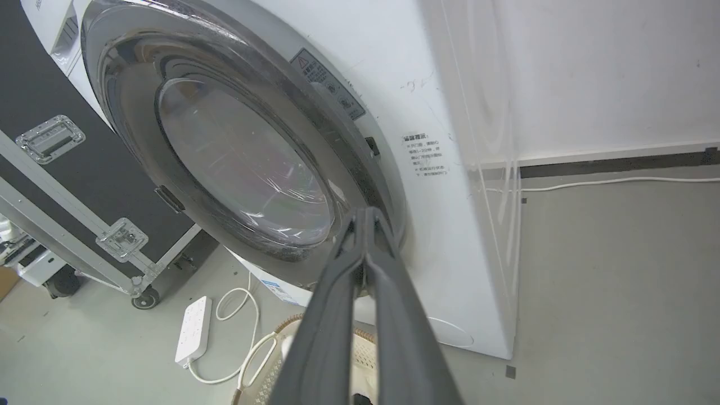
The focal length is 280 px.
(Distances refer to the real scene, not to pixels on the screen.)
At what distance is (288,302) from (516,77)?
0.842m

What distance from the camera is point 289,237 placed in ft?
1.656

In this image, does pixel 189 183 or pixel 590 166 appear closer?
pixel 189 183

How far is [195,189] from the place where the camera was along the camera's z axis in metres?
0.512

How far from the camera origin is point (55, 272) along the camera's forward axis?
1.527 meters

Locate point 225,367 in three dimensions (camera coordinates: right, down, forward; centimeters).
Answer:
(-37.1, 47.4, 76.6)

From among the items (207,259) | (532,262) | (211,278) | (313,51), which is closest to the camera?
(313,51)

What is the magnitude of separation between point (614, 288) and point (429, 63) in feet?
1.978

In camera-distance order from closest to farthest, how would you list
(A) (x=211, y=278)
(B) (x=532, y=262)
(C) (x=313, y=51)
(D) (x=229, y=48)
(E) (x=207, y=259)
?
(D) (x=229, y=48), (C) (x=313, y=51), (B) (x=532, y=262), (A) (x=211, y=278), (E) (x=207, y=259)

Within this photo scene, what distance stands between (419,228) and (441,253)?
0.156 ft

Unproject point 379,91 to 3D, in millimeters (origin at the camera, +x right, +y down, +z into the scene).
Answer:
(18, -89, 229)

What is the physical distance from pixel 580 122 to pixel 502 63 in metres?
0.280

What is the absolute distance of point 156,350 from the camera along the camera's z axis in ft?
3.125

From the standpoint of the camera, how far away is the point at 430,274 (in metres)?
0.381

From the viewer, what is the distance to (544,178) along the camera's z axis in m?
0.780

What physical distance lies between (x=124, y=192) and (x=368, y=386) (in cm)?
106.6

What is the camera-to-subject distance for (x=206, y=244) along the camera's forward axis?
144.4cm

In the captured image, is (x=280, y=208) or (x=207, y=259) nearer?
(x=280, y=208)

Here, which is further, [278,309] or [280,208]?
[278,309]

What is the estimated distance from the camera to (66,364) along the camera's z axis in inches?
45.71

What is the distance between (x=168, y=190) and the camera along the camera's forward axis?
508mm

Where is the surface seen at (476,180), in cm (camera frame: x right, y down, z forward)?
(11.9, -1.8, 27.7)

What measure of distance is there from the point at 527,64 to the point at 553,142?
220mm
